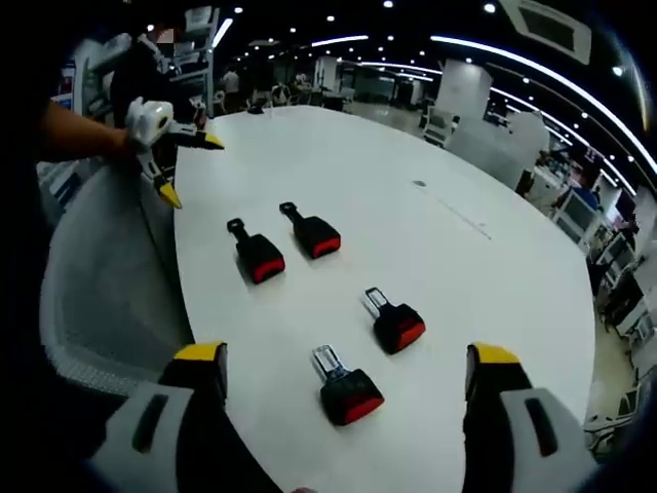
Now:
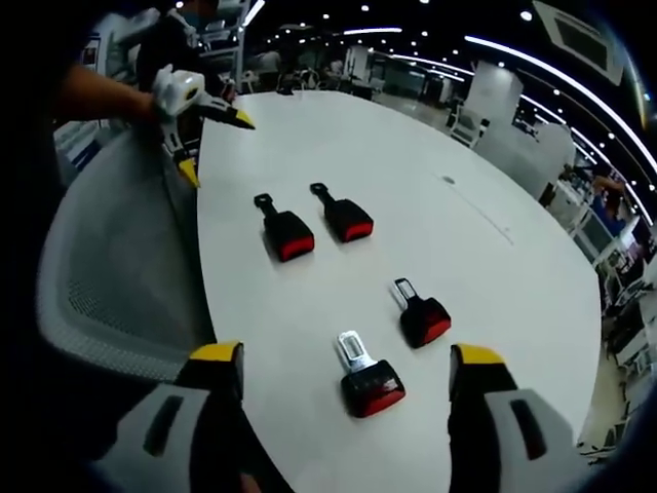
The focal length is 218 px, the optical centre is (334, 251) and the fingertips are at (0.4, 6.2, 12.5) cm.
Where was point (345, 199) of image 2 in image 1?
[313, 216]
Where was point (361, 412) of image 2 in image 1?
[342, 420]
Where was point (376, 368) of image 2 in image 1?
[352, 377]
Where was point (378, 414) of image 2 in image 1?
[358, 421]
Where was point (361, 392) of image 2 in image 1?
[340, 401]
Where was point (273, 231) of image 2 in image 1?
[246, 255]
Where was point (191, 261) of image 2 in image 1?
[172, 284]
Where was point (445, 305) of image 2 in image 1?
[416, 310]
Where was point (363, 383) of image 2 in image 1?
[342, 392]
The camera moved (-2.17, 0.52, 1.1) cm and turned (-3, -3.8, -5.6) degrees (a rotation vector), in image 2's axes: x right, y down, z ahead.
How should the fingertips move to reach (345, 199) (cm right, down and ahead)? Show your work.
In image 1: (313, 216)
Lens distortion: small
Corrected for the turn = (313, 216) rotated by (3, 3.8, 5.6) degrees = (331, 203)
Parallax in x = 331 - 345 = -14 px
Pixels from centre = 331 - 334 = -3 px
Depth = (focal length * move right - pixels from centre * move ahead) / parallax = (218 * (-2.17) - (-3) * 1.1) / (-14) = (-473.06 - (-3.3)) / (-14) = -469.76 / (-14) = 33.6 cm
Right of the camera = (x - centre x) * depth / focal length = (345 - 334) * 33.6 / 218 = 1.7 cm
Down from the camera = (y - centre y) * depth / focal length = (199 - 251) * 33.6 / 218 = -8.0 cm
From the fingertips = (right, down, depth) - fingertips = (1.7, -8.0, 33.6) - (0.4, 6.2, 12.5) = (1.3, -14.2, 21.1) cm
Would closing now pinch that exact spot? no
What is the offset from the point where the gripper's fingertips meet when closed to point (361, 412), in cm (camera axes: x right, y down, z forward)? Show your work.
In image 1: (342, 420)
Lens distortion: too large to triangulate
Depth: about 15.3 cm
Right of the camera: about 2.4 cm
Down from the camera: about 14.2 cm
From the fingertips = (right, down, depth) - fingertips = (2.4, 14.2, 15.3) - (0.4, 6.2, 12.5) = (2.0, 8.0, 2.8) cm
Would closing now pinch that exact spot? no
